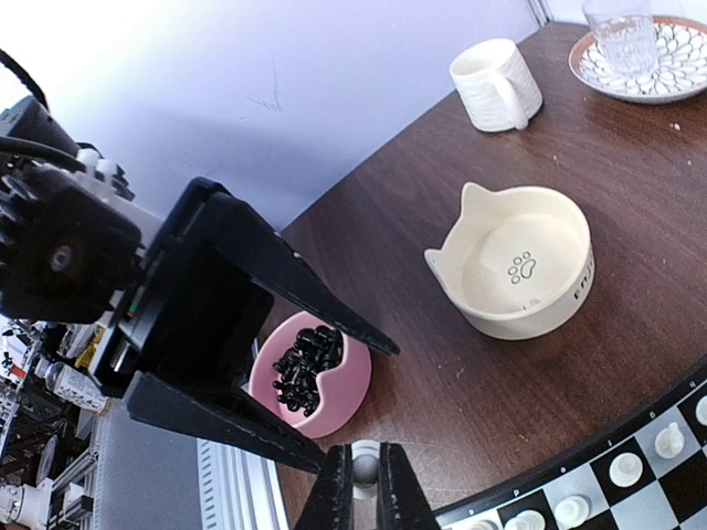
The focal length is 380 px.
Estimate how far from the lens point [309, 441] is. 0.135 m, roughly.
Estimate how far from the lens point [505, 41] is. 0.379 m, roughly.
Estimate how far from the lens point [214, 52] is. 0.488 m, roughly.
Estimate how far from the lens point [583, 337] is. 0.234 m, roughly.
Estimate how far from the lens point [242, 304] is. 0.166 m, roughly.
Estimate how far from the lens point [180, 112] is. 0.523 m, roughly.
